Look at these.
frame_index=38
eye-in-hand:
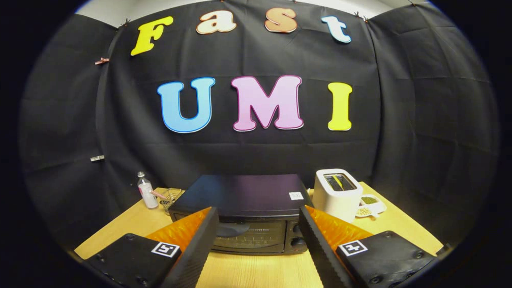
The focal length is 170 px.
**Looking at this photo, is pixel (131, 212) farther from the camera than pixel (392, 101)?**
nope

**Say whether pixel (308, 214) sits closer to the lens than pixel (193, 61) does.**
yep

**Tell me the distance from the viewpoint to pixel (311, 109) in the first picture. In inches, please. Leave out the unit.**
32.1

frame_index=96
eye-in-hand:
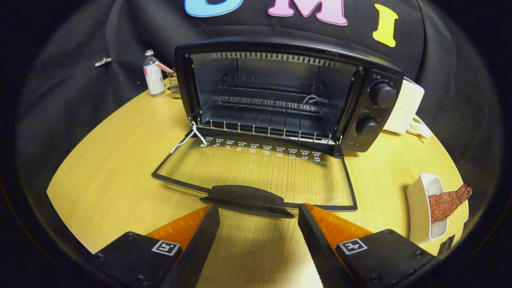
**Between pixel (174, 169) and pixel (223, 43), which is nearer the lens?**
pixel (223, 43)

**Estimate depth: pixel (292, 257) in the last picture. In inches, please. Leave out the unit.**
6.0

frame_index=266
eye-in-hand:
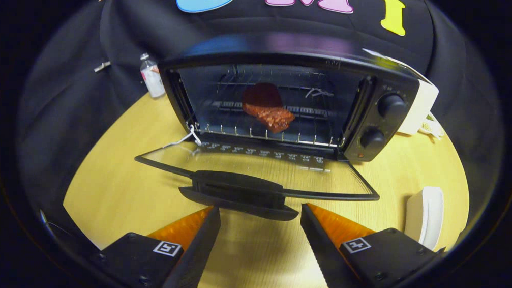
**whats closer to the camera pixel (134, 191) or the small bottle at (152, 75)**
pixel (134, 191)

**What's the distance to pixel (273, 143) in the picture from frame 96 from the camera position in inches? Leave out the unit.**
12.0

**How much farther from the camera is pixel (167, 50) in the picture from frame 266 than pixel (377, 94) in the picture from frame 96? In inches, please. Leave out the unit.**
15.9

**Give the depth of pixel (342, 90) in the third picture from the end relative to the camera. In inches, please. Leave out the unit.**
31.9

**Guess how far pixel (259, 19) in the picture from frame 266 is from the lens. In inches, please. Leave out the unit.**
18.8

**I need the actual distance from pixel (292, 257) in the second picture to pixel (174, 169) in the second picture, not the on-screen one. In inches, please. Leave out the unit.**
9.3

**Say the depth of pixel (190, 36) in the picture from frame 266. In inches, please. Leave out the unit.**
20.9

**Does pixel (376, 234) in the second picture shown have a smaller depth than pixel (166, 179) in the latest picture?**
yep

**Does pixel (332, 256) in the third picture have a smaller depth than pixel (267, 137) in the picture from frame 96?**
yep

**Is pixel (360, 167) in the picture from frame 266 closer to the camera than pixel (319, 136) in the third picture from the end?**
yep

